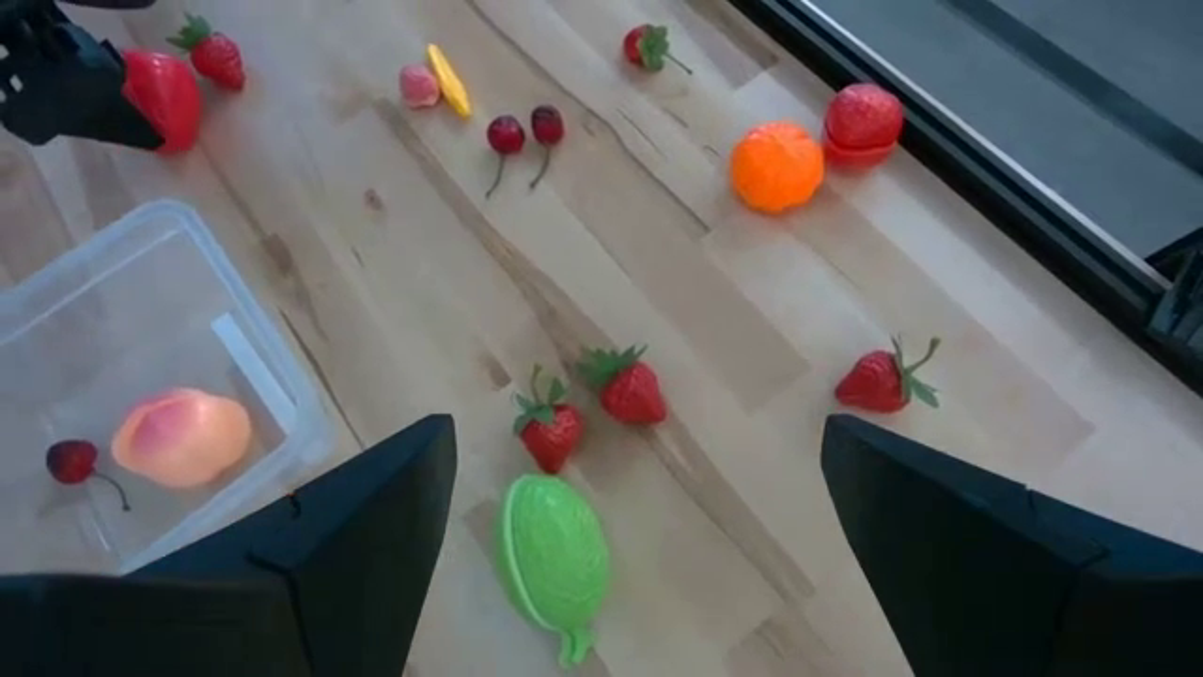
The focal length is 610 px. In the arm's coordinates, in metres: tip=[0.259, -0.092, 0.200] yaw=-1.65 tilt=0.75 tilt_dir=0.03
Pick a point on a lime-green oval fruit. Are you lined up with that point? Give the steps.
Lime-green oval fruit: pixel (553, 551)
Where the gripper would land if it went straight down: (663, 529)
Error right in the image ≈ -0.047 m
Error up in the image ≈ -0.013 m
Image right, in the arm's axes = (cos(yaw), sin(yaw)) = (cos(-1.65), sin(-1.65)) = (-0.079, -0.997)
Image up, in the arm's axes = (-sin(yaw), cos(yaw)) = (0.997, -0.079)
Move = error right × image right + error up × image up = -0.047 × (-0.079, -0.997) + (-0.013) × (0.997, -0.079) = (-0.009, 0.048) m
Goal = tip + move = (0.259, -0.092) + (-0.009, 0.048) = (0.250, -0.044) m
Distance to move = √((-0.009)² + 0.048²) = 0.049 m
Lined up (within 0.02 m)? 0.049 ≥ 0.02, so no
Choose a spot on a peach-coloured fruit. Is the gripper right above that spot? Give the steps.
Peach-coloured fruit: pixel (181, 439)
Where the gripper would land if it went straight down: (663, 529)
Error right in the image ≈ -0.231 m
Error up in the image ≈ 0.039 m
Image right, in the arm's axes = (cos(yaw), sin(yaw)) = (cos(-1.65), sin(-1.65)) = (-0.079, -0.997)
Image up, in the arm's axes = (-sin(yaw), cos(yaw)) = (0.997, -0.079)
Move = error right × image right + error up × image up = -0.231 × (-0.079, -0.997) + 0.039 × (0.997, -0.079) = (0.057, 0.227) m
Goal = tip + move = (0.259, -0.092) + (0.057, 0.227) = (0.316, 0.135) m
Distance to move = √(0.057² + 0.227²) = 0.234 m
Lined up (within 0.02 m)? 0.234 ≥ 0.02, so no
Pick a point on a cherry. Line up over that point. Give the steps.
Cherry: pixel (72, 454)
Where the gripper would land if it went straight down: (663, 529)
Error right in the image ≈ -0.316 m
Error up in the image ≈ 0.038 m
Image right, in the arm's axes = (cos(yaw), sin(yaw)) = (cos(-1.65), sin(-1.65)) = (-0.079, -0.997)
Image up, in the arm's axes = (-sin(yaw), cos(yaw)) = (0.997, -0.079)
Move = error right × image right + error up × image up = -0.316 × (-0.079, -0.997) + 0.038 × (0.997, -0.079) = (0.063, 0.312) m
Goal = tip + move = (0.259, -0.092) + (0.063, 0.312) = (0.322, 0.220) m
Distance to move = √(0.063² + 0.312²) = 0.318 m
Already lined up (within 0.02 m)? 0.318 ≥ 0.02, so no
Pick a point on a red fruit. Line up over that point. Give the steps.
Red fruit: pixel (878, 386)
Where the gripper would land if it went straight down: (663, 529)
Error right in the image ≈ 0.108 m
Error up in the image ≈ 0.064 m
Image right, in the arm's axes = (cos(yaw), sin(yaw)) = (cos(-1.65), sin(-1.65)) = (-0.079, -0.997)
Image up, in the arm's axes = (-sin(yaw), cos(yaw)) = (0.997, -0.079)
Move = error right × image right + error up × image up = 0.108 × (-0.079, -0.997) + 0.064 × (0.997, -0.079) = (0.055, -0.113) m
Goal = tip + move = (0.259, -0.092) + (0.055, -0.113) = (0.314, -0.205) m
Distance to move = √(0.055² + (-0.113)²) = 0.126 m
Already lined up (within 0.02 m)? 0.126 ≥ 0.02, so no
